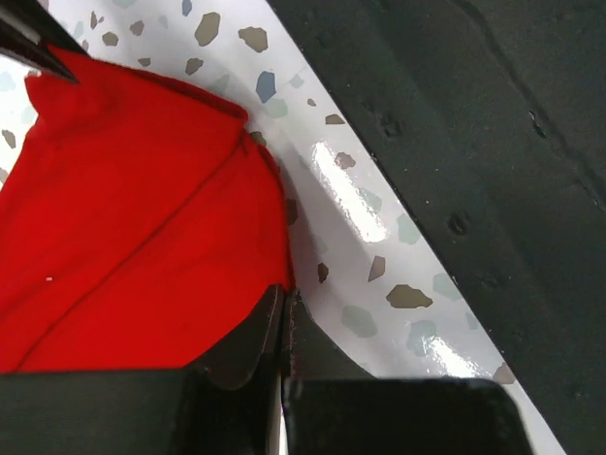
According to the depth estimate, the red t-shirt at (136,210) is 0.229 meters from the camera.
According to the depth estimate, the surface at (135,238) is 0.231 meters from the camera.
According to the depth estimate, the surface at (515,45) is 0.147 meters from the camera.
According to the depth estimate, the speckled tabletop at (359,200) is 0.182 meters from the camera.
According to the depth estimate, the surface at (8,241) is 0.272 meters from the camera.
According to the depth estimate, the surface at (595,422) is 0.149 meters from the camera.
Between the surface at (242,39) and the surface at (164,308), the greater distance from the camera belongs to the surface at (164,308).
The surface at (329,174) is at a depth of 0.186 meters.
